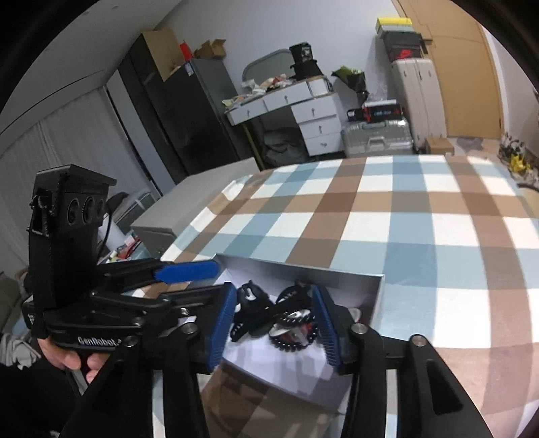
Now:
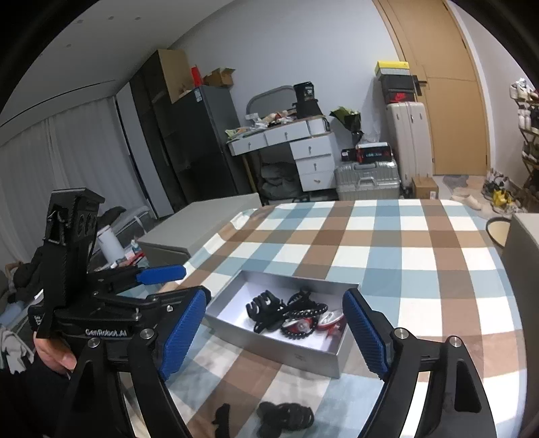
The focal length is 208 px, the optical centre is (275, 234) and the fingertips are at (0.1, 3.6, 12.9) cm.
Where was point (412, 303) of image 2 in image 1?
[452, 296]
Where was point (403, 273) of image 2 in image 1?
[437, 250]
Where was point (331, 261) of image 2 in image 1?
[340, 234]
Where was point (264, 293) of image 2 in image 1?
[247, 285]
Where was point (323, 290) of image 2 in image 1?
[326, 283]
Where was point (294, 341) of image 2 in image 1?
[287, 352]
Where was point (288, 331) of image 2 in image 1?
[278, 340]
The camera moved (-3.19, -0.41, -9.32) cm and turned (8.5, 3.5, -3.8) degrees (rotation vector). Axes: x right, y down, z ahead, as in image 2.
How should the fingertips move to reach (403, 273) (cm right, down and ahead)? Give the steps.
Match in image 1: (437, 250)
Lens distortion: too large to triangulate
Depth ~ 28.6 cm
Right of the camera ~ 20.6 cm
Down from the camera ~ 6.4 cm
From the fingertips = (right, down, depth) - fingertips = (20.6, 6.4, 28.6) - (0.1, 3.6, 12.9) = (20.5, 2.8, 15.7) cm
Would closing now pinch that exact spot? no
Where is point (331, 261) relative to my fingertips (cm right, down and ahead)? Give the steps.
Match in image 1: (340, 234)
Lens distortion: small
With the camera's turn undone = (340, 234) rotated by (-8.5, -3.5, 3.8) degrees = (326, 269)
Parallax in y = 269 - 261 = 8 px, too small to triangulate
Depth ~ 37.2 cm
Right of the camera ~ 10.3 cm
Down from the camera ~ 5.1 cm
From the fingertips = (right, down, depth) - fingertips = (10.3, 5.1, 37.2) - (0.1, 3.6, 12.9) = (10.2, 1.5, 24.3) cm
Would closing now pinch that exact spot? no
